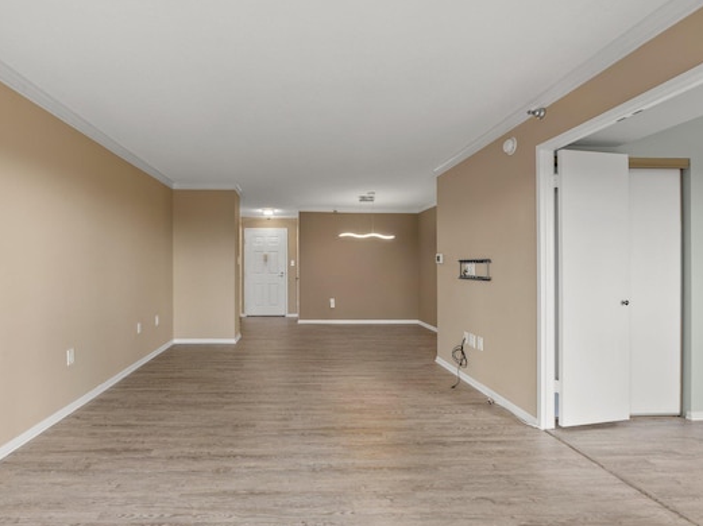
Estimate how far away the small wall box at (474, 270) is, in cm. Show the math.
Edges: (459, 269), (490, 269)
Actual size ≈ 32.2 cm
Size in pixels = 490 − 459 = 31 px
Focal length ≈ 350 px
Distance from the camera = focal length × actual size / size in pixels = 350 × 32.2 / 31 = 363.5 cm
